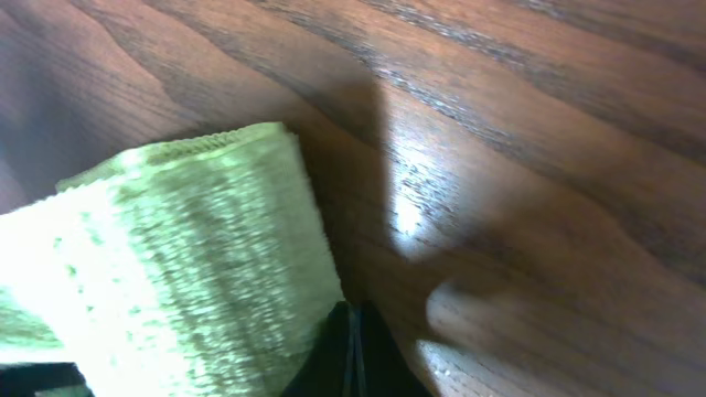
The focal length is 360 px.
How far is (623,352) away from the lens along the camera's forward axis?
0.074m

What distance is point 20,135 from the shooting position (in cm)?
16.2

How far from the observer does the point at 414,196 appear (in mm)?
85

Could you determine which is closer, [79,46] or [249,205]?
[249,205]

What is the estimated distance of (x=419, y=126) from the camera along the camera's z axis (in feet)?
0.263

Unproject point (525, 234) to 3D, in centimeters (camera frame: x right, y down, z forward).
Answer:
(3.8, 0.8, 7.6)

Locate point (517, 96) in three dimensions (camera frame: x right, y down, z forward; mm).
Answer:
(33, -20, 70)

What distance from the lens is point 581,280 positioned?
0.074 metres

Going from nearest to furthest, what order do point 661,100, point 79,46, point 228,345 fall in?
point 661,100, point 228,345, point 79,46

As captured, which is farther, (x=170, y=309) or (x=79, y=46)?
(x=79, y=46)

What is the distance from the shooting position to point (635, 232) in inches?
2.65

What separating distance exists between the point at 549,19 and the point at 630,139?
0.086 feet

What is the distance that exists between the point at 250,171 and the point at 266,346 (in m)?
0.043

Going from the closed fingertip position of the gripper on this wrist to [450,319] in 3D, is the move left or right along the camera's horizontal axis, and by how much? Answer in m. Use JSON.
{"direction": "right", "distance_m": 0.026}

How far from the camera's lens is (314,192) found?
9.8cm

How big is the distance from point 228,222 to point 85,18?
10.1 centimetres

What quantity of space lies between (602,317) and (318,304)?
0.208ft

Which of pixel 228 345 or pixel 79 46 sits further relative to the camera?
pixel 79 46

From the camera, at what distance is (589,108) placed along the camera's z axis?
2.57 inches

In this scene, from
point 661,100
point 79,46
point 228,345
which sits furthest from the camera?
point 79,46

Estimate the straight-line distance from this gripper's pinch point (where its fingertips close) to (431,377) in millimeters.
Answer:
27

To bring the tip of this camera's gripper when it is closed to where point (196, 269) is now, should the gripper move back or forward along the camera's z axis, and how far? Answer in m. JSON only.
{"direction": "back", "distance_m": 0.017}

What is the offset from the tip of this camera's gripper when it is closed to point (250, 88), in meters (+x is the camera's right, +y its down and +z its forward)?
(-0.027, -0.065, 0.003)

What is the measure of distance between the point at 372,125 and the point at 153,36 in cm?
7.7

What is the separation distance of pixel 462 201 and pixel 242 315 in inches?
2.24

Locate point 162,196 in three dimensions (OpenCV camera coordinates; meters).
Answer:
(-0.038, 0.000, 0.073)

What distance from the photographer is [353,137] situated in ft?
0.289
